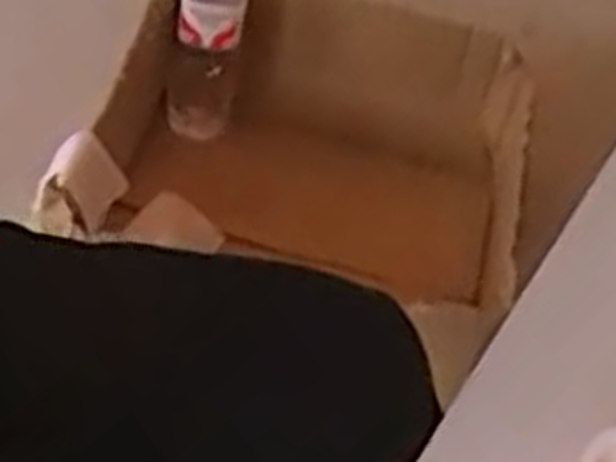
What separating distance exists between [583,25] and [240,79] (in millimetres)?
407

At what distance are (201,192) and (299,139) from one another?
10.7 centimetres

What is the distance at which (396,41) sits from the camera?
1.24 m

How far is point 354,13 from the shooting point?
4.105ft

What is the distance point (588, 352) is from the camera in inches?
25.93

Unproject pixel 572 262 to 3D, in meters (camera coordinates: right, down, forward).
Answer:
(0.127, 0.015, 0.672)

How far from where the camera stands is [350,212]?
49.86 inches

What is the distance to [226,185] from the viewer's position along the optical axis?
129.2 centimetres

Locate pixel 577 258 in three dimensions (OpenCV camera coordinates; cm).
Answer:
(12.9, 1.3, 66.9)

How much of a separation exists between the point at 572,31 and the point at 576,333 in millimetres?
394

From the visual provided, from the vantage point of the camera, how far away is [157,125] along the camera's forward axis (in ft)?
4.21

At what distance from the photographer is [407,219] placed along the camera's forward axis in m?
1.26

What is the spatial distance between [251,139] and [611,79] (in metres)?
0.42

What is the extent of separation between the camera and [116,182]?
111.4 cm

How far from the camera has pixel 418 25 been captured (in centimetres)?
121.6

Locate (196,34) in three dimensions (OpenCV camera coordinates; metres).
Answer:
(-0.100, -0.177, 1.201)
